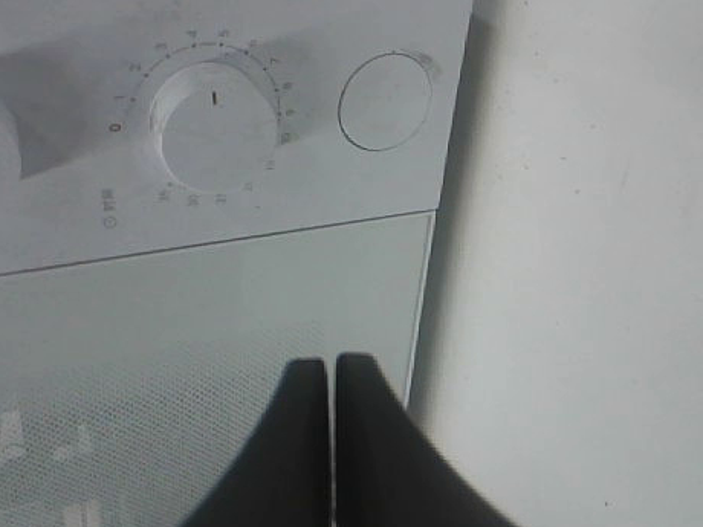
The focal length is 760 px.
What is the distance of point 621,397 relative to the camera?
243mm

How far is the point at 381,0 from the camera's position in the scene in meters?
0.240

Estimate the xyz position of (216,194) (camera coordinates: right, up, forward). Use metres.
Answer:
(-0.045, 0.023, 0.251)

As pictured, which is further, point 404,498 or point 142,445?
point 142,445

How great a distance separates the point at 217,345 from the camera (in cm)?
28.4

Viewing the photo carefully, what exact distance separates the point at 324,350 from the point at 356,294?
27 millimetres

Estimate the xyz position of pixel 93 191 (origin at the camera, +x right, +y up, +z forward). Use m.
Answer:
(-0.080, 0.022, 0.232)

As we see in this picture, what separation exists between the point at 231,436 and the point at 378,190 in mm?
116

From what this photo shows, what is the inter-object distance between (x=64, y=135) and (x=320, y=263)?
10.4cm

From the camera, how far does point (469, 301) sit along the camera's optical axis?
0.312 meters

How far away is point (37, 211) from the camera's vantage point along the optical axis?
9.00 inches

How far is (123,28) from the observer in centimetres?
21.1

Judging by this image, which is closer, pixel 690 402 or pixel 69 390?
pixel 690 402

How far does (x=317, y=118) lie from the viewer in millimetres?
252

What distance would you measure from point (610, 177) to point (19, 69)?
6.82 inches

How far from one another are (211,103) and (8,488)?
16.3 cm

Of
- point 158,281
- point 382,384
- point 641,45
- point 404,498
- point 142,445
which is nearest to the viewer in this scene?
point 404,498

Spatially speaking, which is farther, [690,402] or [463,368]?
[463,368]

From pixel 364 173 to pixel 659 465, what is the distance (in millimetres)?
129

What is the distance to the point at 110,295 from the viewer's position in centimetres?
25.4

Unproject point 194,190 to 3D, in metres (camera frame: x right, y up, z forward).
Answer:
(-0.047, 0.022, 0.228)

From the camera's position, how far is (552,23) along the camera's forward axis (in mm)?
246

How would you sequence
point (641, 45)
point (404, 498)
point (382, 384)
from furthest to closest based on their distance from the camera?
1. point (641, 45)
2. point (382, 384)
3. point (404, 498)
